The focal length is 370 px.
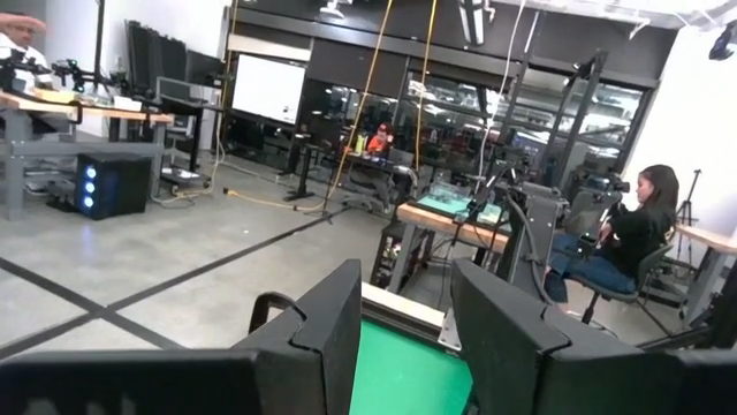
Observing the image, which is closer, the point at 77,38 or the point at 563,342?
the point at 563,342

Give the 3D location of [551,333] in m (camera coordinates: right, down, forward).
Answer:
(0.030, 0.021, 0.063)

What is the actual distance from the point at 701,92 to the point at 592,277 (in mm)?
3746

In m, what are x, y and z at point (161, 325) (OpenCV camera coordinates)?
(-1.070, 0.581, 1.880)

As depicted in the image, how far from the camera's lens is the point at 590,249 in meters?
2.18

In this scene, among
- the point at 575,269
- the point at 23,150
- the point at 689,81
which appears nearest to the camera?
the point at 575,269

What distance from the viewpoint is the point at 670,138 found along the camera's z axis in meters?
4.56

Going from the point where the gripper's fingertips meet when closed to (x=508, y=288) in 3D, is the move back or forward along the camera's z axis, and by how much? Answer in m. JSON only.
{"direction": "back", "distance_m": 0.025}

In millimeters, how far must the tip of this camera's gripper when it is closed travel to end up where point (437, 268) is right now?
3082

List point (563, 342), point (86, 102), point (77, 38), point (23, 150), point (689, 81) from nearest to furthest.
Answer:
point (563, 342), point (23, 150), point (86, 102), point (77, 38), point (689, 81)

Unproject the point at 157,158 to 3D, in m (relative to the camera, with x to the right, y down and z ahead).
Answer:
(-1.942, -0.474, 3.343)

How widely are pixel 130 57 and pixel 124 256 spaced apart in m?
2.94

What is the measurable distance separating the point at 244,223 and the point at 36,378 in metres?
3.72

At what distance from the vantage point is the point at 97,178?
2737 mm

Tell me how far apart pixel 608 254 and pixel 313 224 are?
8.899 ft

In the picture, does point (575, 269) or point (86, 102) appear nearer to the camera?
point (575, 269)

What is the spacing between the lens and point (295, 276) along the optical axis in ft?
9.09

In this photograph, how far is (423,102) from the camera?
5050 mm

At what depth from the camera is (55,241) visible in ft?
7.89

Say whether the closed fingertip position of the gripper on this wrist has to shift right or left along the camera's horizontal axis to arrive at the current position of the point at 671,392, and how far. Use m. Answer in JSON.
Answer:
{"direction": "right", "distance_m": 0.020}

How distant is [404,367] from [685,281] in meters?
4.47

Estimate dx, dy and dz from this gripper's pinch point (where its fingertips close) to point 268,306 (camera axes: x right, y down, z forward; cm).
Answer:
(-22.2, 17.5, 65.4)

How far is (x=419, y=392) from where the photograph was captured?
64.7 centimetres

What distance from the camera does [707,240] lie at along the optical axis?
3.02 metres

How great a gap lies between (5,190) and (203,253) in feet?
4.58

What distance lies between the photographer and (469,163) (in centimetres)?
479.9

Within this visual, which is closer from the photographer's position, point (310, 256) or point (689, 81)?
point (310, 256)
